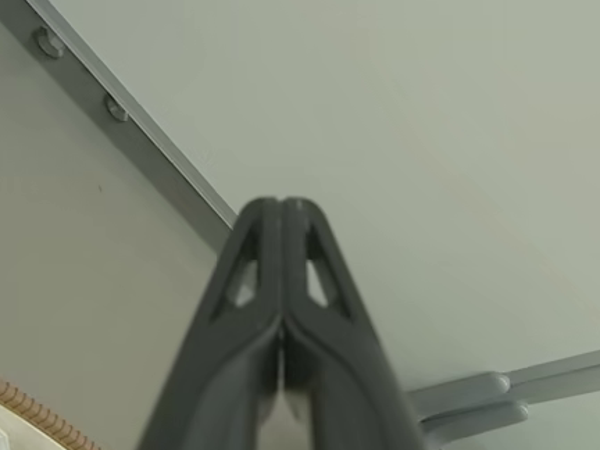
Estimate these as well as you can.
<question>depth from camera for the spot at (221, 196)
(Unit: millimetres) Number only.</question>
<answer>778</answer>
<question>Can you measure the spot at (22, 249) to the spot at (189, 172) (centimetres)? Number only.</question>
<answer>21.1</answer>
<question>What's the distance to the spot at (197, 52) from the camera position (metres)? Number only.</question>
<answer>0.652</answer>
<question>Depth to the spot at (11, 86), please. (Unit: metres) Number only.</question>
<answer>0.669</answer>
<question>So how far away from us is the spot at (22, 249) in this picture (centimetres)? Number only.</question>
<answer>62.0</answer>
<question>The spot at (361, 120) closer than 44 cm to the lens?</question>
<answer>No.</answer>
